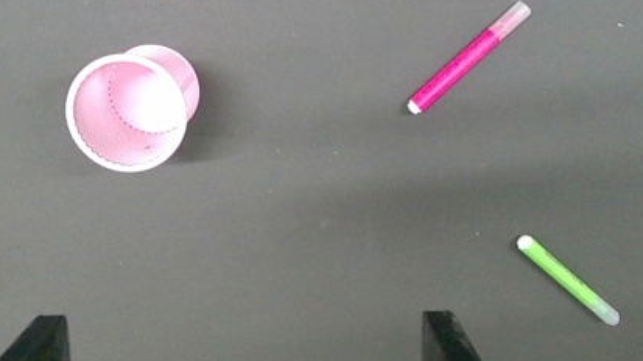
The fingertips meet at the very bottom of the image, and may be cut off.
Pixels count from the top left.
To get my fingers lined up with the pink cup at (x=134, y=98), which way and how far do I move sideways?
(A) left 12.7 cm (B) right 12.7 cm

A

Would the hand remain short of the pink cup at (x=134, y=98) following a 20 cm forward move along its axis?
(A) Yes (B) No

A

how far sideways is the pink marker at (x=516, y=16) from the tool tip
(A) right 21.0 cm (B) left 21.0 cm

A

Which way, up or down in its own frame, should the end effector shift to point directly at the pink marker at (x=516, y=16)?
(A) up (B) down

A

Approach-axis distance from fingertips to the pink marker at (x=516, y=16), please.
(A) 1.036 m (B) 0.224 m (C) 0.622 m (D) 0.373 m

D

